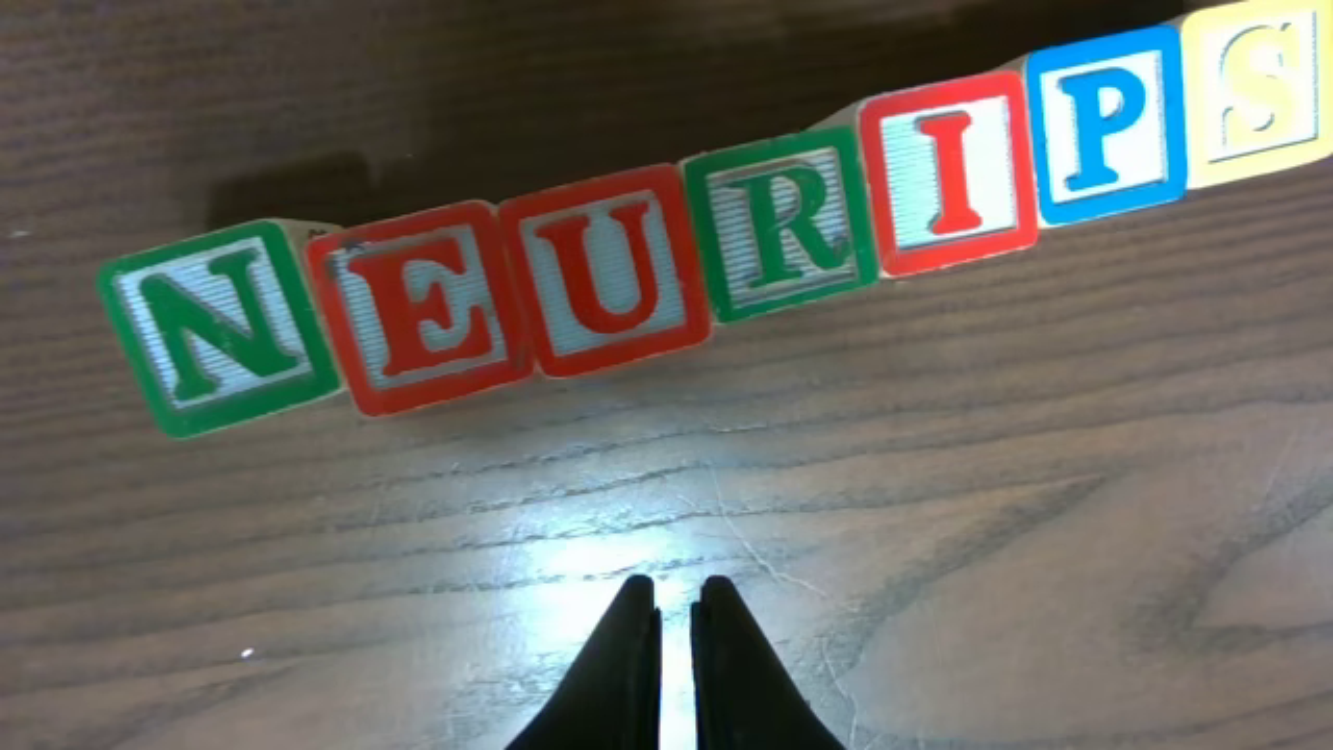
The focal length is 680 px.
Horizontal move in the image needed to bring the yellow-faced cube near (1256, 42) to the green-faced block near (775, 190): left.
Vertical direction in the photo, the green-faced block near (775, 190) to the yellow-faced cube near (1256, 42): up.
